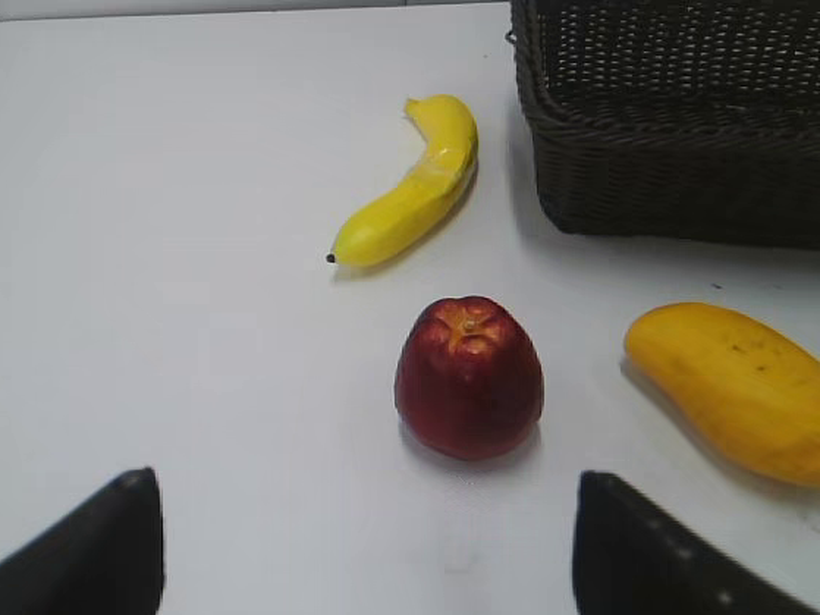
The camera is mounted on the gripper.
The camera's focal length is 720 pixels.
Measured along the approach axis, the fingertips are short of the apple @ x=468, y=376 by 18.1 centimeters.
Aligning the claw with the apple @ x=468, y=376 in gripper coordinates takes 4.5 centimeters right and 5.3 centimeters down.
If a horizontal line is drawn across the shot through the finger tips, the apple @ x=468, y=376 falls above it.
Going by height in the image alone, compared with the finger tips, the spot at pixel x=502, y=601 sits lower.
